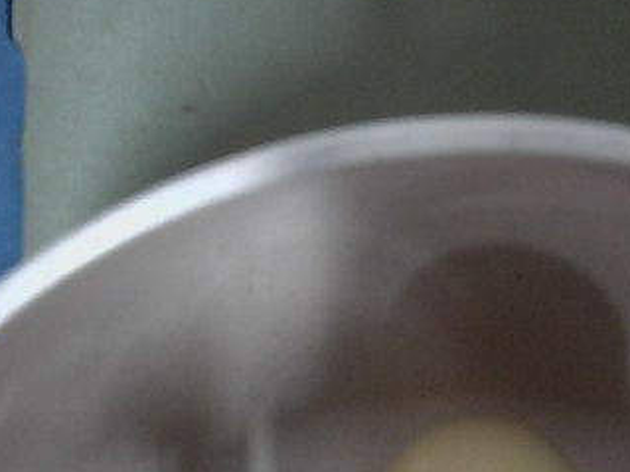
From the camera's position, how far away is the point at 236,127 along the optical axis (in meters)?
0.15

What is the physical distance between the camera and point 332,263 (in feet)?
0.46

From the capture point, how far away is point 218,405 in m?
0.15

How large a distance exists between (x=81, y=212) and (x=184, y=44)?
0.03 metres

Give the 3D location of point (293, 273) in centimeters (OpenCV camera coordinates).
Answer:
(-0.3, 0.6, 13.9)

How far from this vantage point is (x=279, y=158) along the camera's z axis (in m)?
0.08

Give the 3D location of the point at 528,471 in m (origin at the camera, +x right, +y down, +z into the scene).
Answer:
(0.033, 0.037, 0.140)

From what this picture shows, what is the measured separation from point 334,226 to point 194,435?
0.05m

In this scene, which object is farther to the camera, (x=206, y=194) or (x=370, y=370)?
(x=370, y=370)

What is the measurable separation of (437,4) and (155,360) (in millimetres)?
72

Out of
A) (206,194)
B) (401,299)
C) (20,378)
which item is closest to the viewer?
(206,194)

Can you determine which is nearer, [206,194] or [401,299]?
[206,194]

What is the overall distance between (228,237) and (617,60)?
7.7 centimetres

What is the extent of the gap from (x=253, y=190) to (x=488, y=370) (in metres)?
0.08

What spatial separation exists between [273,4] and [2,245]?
61 mm

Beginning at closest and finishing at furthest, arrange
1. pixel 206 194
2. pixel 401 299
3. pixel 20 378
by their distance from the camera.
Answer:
pixel 206 194 → pixel 20 378 → pixel 401 299

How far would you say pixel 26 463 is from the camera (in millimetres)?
125

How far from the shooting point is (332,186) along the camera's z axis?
3.88 inches

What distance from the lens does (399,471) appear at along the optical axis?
142 mm

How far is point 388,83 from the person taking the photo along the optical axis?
0.502 feet

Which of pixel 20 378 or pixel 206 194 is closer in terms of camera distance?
pixel 206 194

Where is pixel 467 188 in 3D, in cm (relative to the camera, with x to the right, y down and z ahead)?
(1.7, -0.5, 10.5)

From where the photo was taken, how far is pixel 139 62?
15.1 cm
